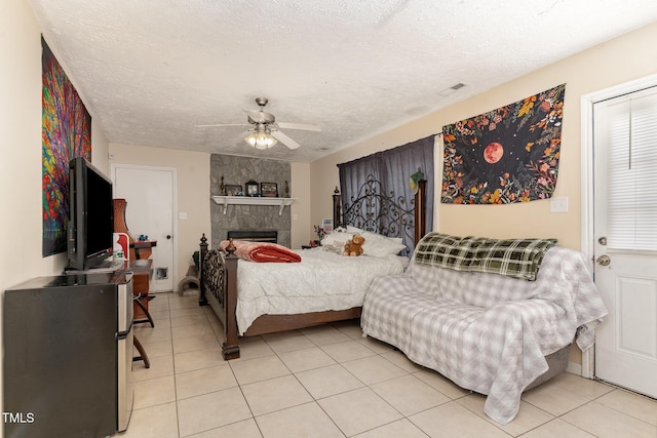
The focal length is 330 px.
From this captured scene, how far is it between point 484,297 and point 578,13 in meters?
2.01

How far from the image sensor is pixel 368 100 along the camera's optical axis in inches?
130

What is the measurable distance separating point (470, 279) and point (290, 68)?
2312 mm

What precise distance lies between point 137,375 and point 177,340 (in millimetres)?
728

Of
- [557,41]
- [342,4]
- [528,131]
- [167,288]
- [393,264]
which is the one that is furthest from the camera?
[167,288]

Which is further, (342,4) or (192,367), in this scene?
(192,367)

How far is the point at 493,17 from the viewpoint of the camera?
199cm

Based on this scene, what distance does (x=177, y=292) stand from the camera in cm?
527

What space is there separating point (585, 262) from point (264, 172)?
497 cm

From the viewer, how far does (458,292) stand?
111 inches

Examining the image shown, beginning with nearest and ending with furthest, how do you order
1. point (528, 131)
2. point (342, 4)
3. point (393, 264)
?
1. point (342, 4)
2. point (528, 131)
3. point (393, 264)

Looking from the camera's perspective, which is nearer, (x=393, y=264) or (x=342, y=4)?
(x=342, y=4)

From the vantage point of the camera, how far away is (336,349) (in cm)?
296

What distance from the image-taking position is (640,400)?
6.86 feet

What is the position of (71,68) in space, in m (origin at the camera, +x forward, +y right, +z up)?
(2.58, -2.04, 1.20)

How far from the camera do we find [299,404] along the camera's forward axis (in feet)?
6.74

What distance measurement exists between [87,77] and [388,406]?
3.45 metres

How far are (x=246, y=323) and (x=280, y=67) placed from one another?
7.05 ft

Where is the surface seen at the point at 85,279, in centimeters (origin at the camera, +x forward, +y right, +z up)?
(179, -134, -33)

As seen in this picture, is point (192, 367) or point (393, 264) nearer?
point (192, 367)

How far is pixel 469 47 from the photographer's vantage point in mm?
2332

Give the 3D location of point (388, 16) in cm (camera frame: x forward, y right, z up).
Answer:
(196, 36, 122)

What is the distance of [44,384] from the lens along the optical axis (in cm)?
155
